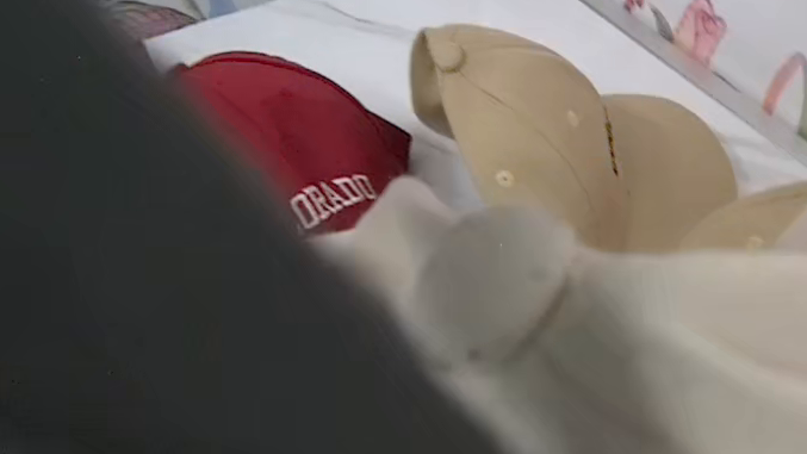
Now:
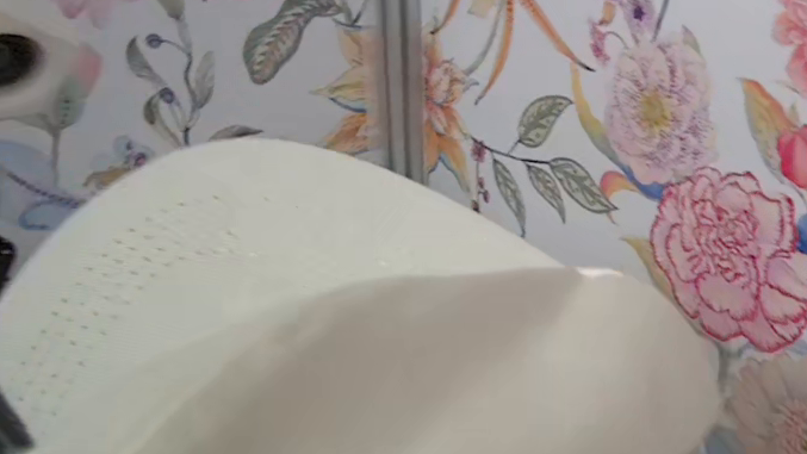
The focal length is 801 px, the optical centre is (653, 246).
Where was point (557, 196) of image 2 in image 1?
out of view
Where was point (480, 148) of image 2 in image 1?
out of view
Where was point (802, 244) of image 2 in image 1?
out of view
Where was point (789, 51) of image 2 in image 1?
out of view
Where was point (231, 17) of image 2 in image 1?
out of view
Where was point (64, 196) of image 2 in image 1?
out of view
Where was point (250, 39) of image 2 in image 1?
out of view
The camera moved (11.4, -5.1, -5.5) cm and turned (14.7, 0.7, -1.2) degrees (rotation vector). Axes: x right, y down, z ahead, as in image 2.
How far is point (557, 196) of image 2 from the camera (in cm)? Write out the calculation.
In image 1: out of view, so can't triangulate
Depth by eye ≈ 72.2 cm
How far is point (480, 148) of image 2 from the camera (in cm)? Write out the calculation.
In image 1: out of view, so can't triangulate
Depth by eye ≈ 79.6 cm
